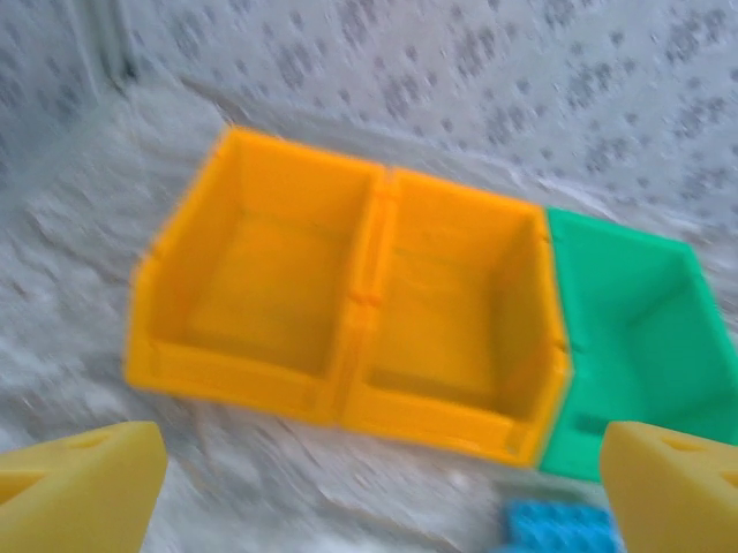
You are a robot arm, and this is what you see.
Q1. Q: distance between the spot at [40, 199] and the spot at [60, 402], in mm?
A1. 175 millimetres

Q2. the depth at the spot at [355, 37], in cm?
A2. 44 centimetres

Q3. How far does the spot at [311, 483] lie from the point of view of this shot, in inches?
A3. 10 inches

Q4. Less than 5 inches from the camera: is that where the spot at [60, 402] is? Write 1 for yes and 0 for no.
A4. 0

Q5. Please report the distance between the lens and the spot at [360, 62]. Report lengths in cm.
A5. 46 centimetres

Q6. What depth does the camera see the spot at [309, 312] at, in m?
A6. 0.33 metres

